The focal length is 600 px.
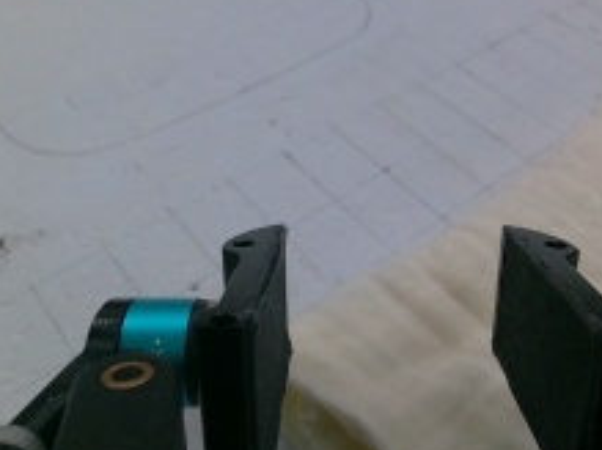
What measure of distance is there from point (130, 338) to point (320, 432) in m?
0.057

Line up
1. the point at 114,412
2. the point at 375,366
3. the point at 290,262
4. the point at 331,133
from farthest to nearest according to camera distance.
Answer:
1. the point at 331,133
2. the point at 290,262
3. the point at 375,366
4. the point at 114,412

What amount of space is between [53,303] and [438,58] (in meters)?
0.155

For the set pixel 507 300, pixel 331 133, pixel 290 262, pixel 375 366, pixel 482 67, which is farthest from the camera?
pixel 482 67

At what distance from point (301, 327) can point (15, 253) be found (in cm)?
8.1

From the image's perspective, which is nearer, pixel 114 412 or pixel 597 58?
pixel 114 412

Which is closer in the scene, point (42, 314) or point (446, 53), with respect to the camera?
point (42, 314)

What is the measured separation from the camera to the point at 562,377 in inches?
3.01

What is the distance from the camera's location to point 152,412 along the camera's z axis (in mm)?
61

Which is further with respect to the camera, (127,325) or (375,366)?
(375,366)

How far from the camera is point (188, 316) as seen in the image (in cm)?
8.0

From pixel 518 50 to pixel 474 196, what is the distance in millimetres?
83

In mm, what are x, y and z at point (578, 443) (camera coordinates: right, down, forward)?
(35, 27, 71)

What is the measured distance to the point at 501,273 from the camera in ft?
0.329

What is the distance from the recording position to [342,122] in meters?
0.195

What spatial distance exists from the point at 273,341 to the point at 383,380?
1.88 inches

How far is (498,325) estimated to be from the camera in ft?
0.336

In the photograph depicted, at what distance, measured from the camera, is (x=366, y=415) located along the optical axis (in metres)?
0.118

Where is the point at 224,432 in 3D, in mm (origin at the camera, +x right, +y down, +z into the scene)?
(-10, 26, 75)

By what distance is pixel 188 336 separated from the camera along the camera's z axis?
7.8 centimetres

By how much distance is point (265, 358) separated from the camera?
0.261 feet

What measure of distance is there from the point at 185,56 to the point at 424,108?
0.086m

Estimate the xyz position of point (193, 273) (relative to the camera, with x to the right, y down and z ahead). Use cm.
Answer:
(-2.7, 1.2, 15.5)
